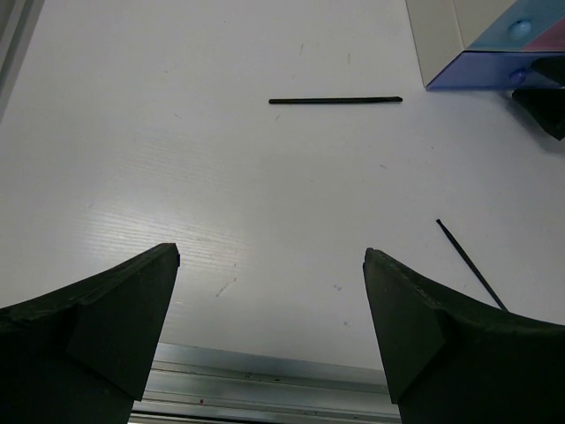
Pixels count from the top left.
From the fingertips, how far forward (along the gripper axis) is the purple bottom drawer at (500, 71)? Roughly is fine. Close to 33 centimeters.
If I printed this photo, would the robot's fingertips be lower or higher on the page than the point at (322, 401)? The robot's fingertips are higher in the photo.
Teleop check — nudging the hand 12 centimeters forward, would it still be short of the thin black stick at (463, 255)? yep
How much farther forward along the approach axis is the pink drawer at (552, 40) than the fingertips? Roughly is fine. Approximately 30 centimeters.
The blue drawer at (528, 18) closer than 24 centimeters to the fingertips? nope
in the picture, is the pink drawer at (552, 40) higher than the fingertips Yep.
